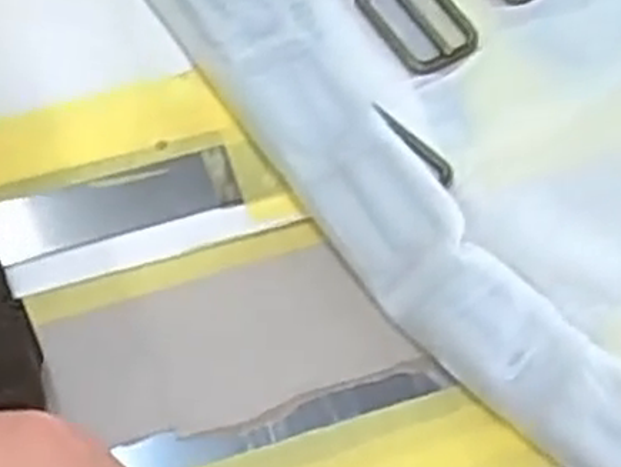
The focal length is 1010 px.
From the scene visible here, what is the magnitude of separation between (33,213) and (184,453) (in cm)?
8.9

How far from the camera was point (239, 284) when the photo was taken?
0.31m

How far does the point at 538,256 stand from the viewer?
1.016ft

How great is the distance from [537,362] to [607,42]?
126mm

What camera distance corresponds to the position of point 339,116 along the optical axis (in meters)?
0.32

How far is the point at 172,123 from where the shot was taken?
0.33 metres

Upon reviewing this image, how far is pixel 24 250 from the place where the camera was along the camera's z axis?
0.30 m

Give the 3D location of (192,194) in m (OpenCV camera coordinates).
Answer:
(-0.038, -0.012, 0.321)

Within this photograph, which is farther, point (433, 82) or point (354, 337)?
point (433, 82)

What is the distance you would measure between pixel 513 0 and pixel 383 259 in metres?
0.12

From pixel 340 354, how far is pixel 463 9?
0.14 m

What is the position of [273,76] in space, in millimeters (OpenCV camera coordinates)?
(-12, -50, 322)

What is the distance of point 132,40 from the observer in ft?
1.15

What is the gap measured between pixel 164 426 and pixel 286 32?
13.4 centimetres

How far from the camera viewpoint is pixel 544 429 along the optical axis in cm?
28.2

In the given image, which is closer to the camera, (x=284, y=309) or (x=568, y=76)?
(x=284, y=309)

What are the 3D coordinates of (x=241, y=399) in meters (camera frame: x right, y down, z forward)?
(-0.020, 0.047, 0.289)

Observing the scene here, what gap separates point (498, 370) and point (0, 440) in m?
0.15

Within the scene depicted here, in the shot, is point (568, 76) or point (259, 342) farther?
point (568, 76)

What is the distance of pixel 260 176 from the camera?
323mm

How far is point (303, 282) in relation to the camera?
30.7 centimetres
